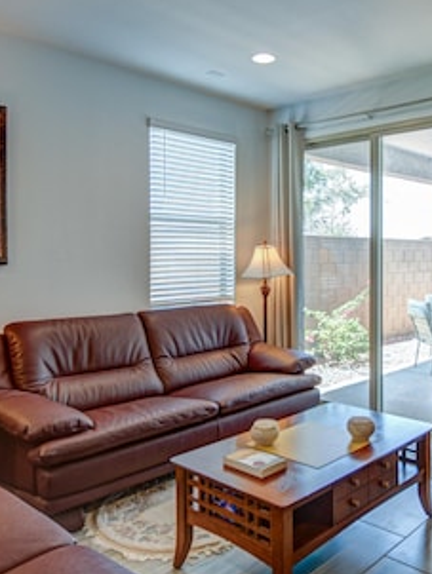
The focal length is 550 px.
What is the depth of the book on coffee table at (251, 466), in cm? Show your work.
Edge pixels: (226, 455), (285, 471)
True size ≈ 25.3 cm
Apparent size = √((285 - 226)² + (471 - 455)²) = 61 px
Distance = focal length · true size / apparent size = 550 · 25.3 / 61 = 228.1 cm
